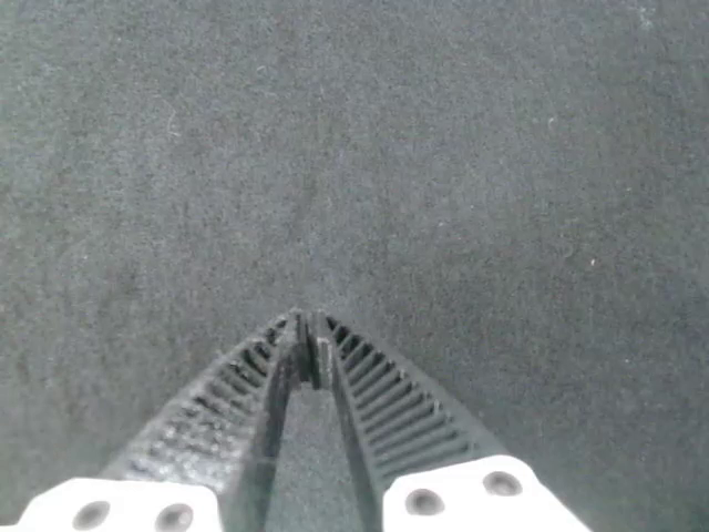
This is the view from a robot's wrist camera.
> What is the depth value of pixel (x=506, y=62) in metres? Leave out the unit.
0.175
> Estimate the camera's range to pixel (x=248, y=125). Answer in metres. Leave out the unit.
0.174
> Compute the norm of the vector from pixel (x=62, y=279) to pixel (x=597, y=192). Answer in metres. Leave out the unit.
0.179
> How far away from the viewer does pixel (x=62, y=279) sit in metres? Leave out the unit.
0.166
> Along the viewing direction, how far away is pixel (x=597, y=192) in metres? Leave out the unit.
0.167
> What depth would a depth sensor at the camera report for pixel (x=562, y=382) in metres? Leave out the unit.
0.158
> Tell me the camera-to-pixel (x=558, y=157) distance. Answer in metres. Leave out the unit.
0.169
